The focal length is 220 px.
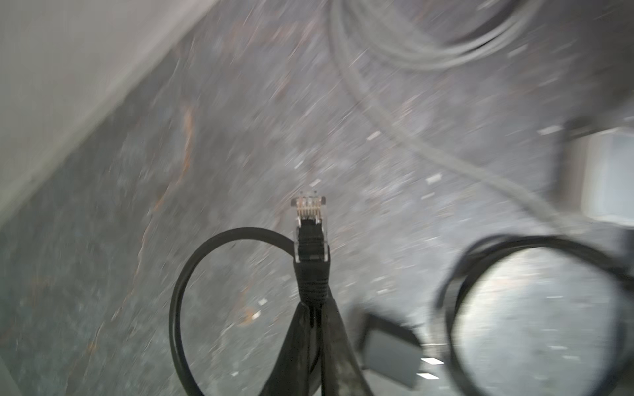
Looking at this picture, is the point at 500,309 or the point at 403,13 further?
the point at 403,13

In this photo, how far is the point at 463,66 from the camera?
215 mm

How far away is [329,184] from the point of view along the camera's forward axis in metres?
0.222

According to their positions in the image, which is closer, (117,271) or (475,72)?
(475,72)

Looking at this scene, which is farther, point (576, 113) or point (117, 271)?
point (117, 271)

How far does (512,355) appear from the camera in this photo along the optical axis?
19.6 cm

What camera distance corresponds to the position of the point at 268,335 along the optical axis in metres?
0.221

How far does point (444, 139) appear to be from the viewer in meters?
0.213

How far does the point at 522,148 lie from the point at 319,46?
0.216m

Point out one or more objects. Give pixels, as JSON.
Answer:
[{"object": "plug", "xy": [310, 208]}]

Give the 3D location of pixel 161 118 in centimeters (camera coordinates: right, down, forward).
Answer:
(-17.3, -7.2, 24.7)

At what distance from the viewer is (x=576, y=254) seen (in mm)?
195

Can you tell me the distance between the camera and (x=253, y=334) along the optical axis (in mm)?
222

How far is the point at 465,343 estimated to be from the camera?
0.201m

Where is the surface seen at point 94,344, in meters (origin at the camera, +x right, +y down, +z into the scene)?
(-0.241, 0.159, 0.241)

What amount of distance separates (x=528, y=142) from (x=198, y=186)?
326mm

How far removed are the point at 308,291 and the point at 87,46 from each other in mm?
328

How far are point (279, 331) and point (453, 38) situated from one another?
320 millimetres
